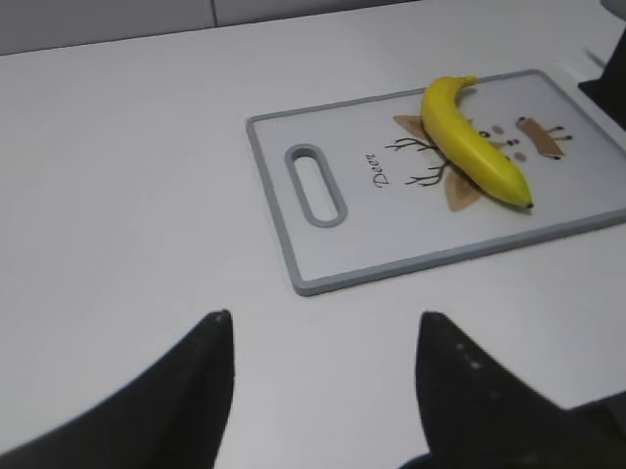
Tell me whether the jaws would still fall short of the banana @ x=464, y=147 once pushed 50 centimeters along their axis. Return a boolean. False
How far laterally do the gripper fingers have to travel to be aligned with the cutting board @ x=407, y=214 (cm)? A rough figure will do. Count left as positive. -8
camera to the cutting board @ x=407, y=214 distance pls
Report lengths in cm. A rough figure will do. 43
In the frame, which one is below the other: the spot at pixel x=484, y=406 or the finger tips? The spot at pixel x=484, y=406
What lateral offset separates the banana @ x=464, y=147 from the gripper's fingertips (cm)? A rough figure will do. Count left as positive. -14
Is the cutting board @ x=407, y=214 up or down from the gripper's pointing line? down
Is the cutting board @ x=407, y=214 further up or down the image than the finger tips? Up
